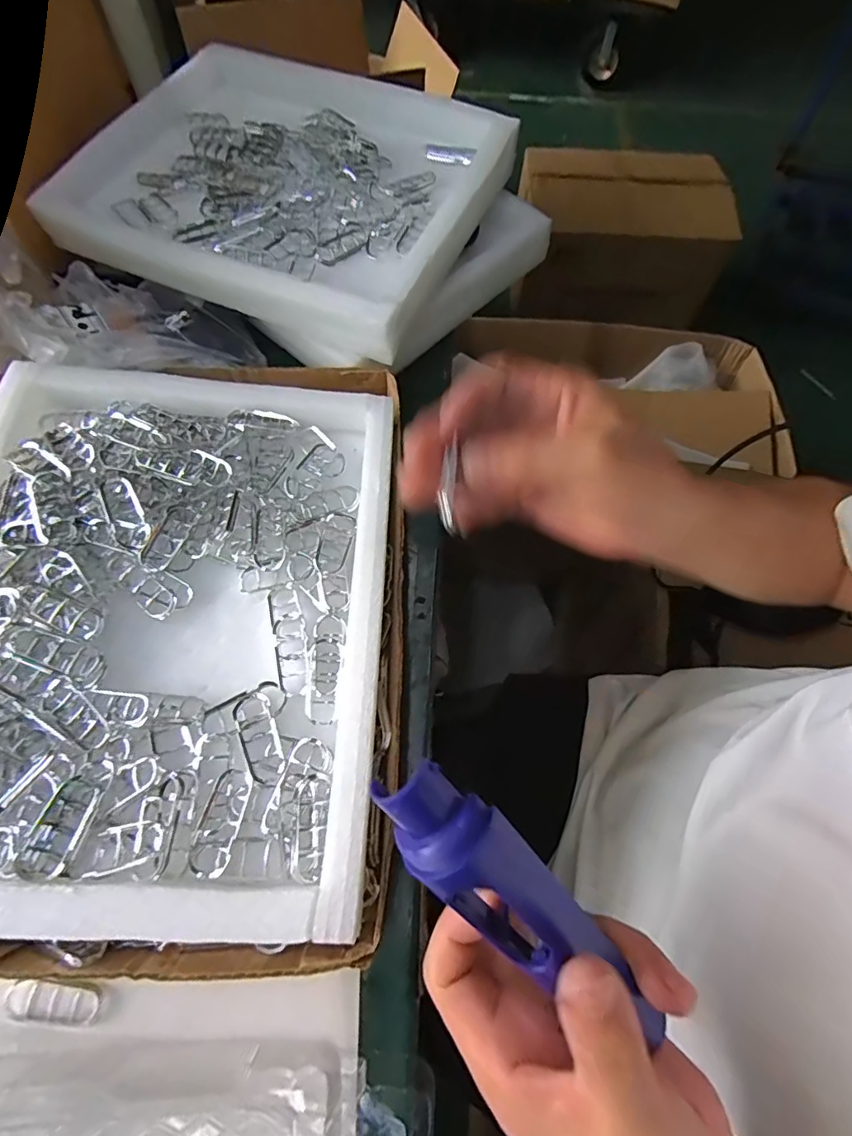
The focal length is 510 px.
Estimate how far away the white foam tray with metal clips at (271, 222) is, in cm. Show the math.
Edge pixels: (28, 204), (517, 122)
Real span ≈ 47.4 cm
Span in the image = √((517 - 28)² + (204 - 122)²) = 496 px
Depth = focal length · real span / span in the image = 510 · 47.4 / 496 = 48.7 cm
